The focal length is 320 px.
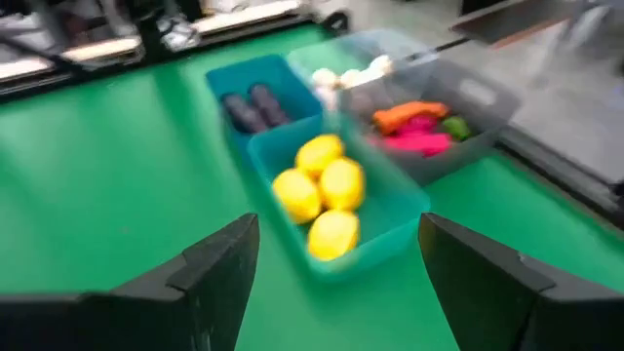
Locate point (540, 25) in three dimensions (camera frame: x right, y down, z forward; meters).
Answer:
(2.255, -1.470, 3.078)

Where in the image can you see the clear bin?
(396, 44)

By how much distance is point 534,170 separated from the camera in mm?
424

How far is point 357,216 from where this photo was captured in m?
0.385

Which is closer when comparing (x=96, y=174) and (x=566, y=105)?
(x=96, y=174)

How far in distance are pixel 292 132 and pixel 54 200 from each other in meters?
0.337

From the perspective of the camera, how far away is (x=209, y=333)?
0.068m

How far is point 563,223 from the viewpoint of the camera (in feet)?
1.229

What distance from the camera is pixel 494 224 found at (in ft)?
1.231

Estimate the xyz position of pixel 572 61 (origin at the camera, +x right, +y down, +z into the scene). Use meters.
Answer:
(2.165, -0.940, 2.593)

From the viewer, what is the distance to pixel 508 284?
2.62 inches

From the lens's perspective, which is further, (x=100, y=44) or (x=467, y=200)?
(x=100, y=44)

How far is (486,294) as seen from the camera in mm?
74

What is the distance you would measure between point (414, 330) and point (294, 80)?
37.2 cm

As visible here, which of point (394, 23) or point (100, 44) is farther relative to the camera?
point (394, 23)

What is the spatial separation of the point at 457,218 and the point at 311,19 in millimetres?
626

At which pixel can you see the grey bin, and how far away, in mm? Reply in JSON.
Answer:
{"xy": [479, 97], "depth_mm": 446}

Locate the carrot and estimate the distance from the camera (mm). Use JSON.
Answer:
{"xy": [409, 115], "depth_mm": 464}

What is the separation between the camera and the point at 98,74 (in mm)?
644

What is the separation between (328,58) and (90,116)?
43.6cm
